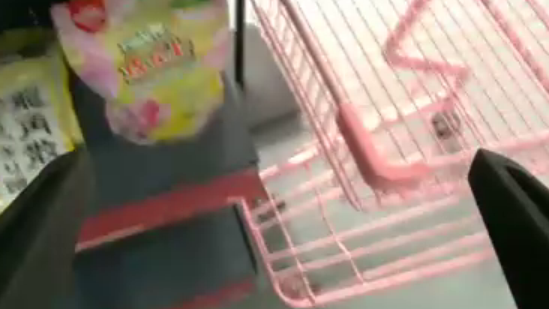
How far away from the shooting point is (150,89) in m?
0.557

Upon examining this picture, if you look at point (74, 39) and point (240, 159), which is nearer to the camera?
point (74, 39)

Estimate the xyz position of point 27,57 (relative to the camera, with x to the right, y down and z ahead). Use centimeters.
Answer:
(-31.7, -12.4, 61.6)

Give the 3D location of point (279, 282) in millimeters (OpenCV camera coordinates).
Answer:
(9, 269, 1020)

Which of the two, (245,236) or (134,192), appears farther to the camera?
(245,236)

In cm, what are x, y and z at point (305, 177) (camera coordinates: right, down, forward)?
(7.0, 5.7, 118.1)

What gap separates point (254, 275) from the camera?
98.3cm

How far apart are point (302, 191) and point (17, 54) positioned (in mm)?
696

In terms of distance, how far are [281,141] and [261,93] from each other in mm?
138

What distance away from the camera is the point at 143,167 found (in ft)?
2.010

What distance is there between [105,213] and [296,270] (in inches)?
21.90

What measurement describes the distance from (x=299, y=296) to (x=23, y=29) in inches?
27.59

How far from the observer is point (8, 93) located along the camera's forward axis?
58.6cm

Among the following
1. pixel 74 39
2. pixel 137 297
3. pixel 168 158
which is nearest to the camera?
pixel 74 39

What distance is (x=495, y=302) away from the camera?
105.5 centimetres

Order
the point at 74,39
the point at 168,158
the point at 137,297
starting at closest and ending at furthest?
the point at 74,39, the point at 168,158, the point at 137,297

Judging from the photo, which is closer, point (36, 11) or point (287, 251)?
point (36, 11)

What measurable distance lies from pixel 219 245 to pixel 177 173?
40.9 cm

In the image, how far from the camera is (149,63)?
53.4 centimetres

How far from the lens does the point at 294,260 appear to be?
1.062 metres

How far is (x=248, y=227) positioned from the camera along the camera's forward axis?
105.9 cm

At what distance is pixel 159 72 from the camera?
0.547 meters

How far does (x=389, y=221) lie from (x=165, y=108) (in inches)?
27.50
